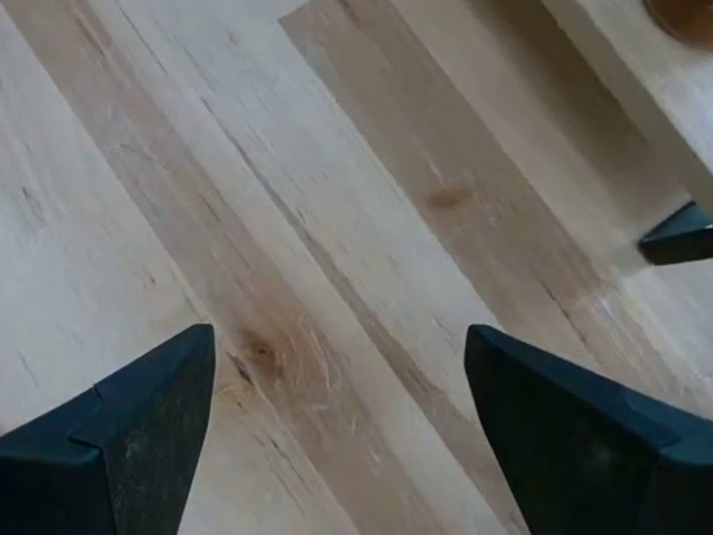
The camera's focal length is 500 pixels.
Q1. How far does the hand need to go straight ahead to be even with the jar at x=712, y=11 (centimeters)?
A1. approx. 6.3 centimeters

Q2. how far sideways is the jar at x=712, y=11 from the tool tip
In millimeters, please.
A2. 109 millimeters right

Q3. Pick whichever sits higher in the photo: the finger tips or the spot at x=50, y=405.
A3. the finger tips

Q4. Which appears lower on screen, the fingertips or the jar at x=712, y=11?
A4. the fingertips

